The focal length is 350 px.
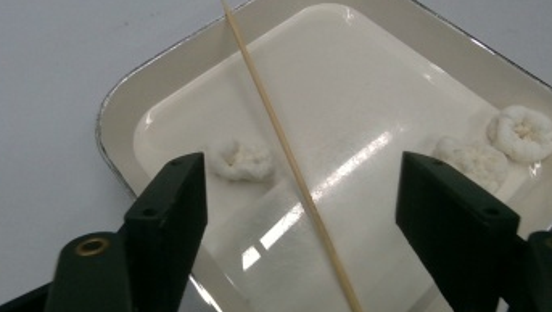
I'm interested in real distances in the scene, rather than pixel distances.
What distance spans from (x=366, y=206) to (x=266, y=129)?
0.052 metres

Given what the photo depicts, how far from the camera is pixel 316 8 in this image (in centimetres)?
18.5

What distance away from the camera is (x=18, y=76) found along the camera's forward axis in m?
0.169

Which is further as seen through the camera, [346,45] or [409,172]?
[346,45]

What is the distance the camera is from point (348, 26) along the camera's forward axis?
0.589 feet

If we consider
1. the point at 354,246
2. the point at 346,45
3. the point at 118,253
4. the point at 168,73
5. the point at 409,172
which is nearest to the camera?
the point at 118,253

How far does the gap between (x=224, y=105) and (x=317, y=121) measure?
4.2 cm

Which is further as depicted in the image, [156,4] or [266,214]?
[156,4]

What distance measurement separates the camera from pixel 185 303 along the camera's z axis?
0.122 metres

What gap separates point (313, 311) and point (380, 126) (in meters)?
0.081

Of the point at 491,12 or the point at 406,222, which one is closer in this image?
the point at 406,222

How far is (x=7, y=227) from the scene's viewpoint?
5.28 inches

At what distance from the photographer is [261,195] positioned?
0.453 feet

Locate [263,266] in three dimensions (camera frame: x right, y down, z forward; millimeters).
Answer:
(-5, 40, 126)

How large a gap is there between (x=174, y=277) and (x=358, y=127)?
0.106 m

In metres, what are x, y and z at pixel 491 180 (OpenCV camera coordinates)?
(0.081, 0.009, 0.133)

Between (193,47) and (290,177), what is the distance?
73 mm

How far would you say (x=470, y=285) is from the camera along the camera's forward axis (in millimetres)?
68

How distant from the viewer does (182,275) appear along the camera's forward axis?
0.075 m

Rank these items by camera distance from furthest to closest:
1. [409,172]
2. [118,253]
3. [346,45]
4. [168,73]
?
[346,45], [168,73], [409,172], [118,253]

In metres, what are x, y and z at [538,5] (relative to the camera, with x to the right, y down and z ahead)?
(0.141, -0.081, 0.191)

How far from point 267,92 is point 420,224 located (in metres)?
0.097

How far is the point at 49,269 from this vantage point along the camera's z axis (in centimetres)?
12.7
